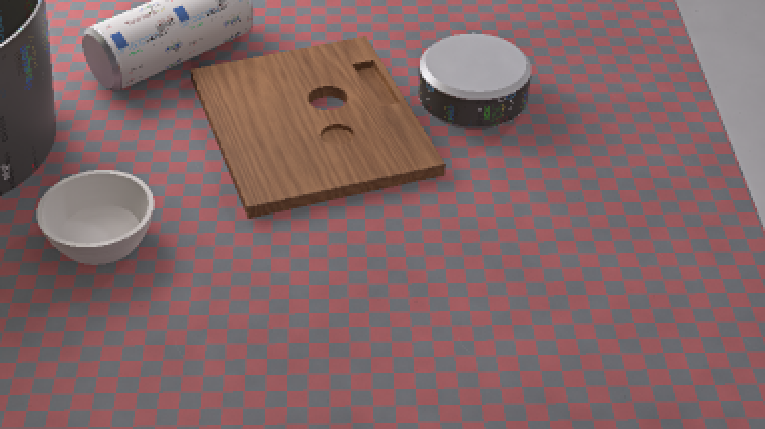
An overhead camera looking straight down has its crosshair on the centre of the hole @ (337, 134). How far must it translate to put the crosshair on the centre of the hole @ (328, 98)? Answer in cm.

4.6 centimetres

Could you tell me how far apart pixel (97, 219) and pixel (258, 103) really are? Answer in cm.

16.4 centimetres

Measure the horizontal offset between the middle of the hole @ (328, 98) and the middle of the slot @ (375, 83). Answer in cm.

4.2 centimetres

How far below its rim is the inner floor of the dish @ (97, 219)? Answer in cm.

2.2 centimetres

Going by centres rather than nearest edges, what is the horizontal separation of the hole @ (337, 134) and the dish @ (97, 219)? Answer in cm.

19.0 centimetres

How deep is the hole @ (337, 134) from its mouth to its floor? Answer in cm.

0.5 centimetres

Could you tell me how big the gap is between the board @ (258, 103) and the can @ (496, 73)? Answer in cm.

1.2 centimetres

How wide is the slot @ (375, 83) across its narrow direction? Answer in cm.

1.8 centimetres

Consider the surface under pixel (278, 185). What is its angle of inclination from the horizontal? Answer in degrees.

0°

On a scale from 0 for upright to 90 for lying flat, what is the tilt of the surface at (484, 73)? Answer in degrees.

90°

